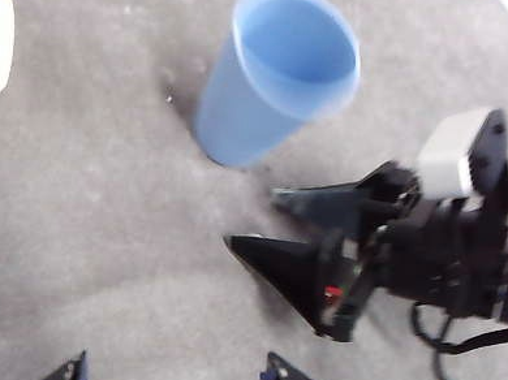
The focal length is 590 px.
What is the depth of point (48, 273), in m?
0.327
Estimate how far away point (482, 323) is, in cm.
47.8
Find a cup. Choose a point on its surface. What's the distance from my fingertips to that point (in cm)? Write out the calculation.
Where the fingertips would meet: pixel (175, 374), depth: about 13.3 cm
Cup: pixel (285, 72), depth: about 39.5 cm
Ahead = object depth - fingertip depth = 39.5 - 13.3 = 26.2 cm
Right of the fingertips: about 7.4 cm
Down from the fingertips: about -14.9 cm
Distance = sqrt(ahead^2 + right^2 + down^2) = sqrt(26.2^2 + 7.4^2 + (-14.9)^2) = 31.0 cm
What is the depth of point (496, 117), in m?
0.292
